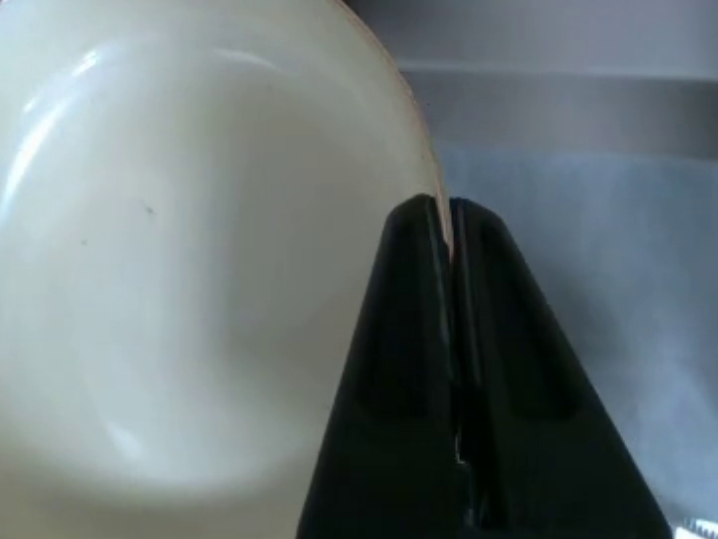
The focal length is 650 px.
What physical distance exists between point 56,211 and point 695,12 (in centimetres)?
47.7

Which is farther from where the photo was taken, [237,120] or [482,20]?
[482,20]

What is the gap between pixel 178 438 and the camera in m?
0.17

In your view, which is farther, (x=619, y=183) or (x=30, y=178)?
(x=619, y=183)

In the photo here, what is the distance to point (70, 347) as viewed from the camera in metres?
0.17

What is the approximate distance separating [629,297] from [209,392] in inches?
30.80

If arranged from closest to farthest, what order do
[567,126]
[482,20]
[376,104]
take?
[376,104] → [482,20] → [567,126]

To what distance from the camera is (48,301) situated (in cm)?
17.4

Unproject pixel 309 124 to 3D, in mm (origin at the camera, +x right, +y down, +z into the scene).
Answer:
(-12, -35, 156)

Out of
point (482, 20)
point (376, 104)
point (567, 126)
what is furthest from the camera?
point (567, 126)

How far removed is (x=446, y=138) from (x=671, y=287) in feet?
1.15

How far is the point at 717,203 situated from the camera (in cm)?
79.8

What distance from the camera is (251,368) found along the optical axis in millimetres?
165

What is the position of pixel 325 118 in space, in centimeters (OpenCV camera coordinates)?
(-0.8, -3.6, 15.4)

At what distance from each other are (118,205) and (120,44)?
0.04m

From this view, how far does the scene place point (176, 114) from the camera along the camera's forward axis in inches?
6.62

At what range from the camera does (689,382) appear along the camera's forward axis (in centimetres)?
81.7

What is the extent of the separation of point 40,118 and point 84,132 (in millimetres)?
11

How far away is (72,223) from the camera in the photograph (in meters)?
0.18

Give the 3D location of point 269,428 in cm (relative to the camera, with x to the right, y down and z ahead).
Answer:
(-2.2, 3.9, 16.3)

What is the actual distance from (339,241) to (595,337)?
780 millimetres

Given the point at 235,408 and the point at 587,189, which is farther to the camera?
the point at 587,189

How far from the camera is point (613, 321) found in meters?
0.85
